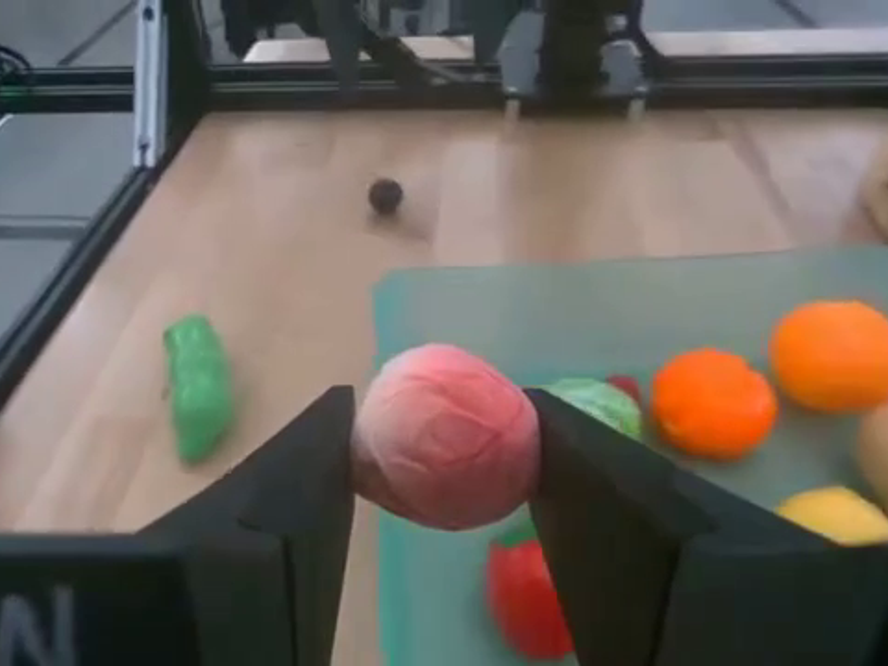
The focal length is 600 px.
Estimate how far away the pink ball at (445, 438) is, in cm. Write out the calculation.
Real size ~ 2.8 cm
Edge pixels: (445, 345), (445, 530)
Apparent size = 530 - 345 = 185 px
Depth = focal length * real size / apparent size = 600 * 2.8 / 185 = 9.1 cm
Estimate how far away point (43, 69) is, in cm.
62.9
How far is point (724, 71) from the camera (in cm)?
54.2
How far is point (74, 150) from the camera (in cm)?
237.0
